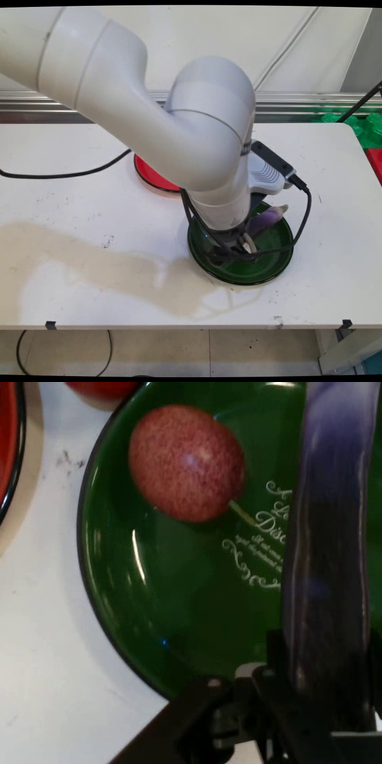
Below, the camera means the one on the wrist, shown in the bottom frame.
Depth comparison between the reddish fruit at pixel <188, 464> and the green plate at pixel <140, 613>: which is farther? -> the green plate
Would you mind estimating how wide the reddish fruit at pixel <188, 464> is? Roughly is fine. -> approx. 7 centimetres
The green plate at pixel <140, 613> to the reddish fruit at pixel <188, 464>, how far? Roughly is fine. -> approx. 10 centimetres
